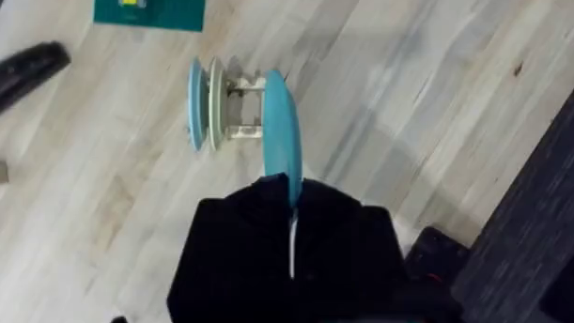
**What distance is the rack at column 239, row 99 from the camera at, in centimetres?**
In this image, the depth of the rack at column 239, row 99 is roughly 49.1cm.

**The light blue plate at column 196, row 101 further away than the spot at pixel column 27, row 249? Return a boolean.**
false

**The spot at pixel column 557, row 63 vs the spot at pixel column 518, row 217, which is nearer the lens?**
The nearer to the camera, of the spot at pixel column 557, row 63 and the spot at pixel column 518, row 217, is the spot at pixel column 557, row 63.

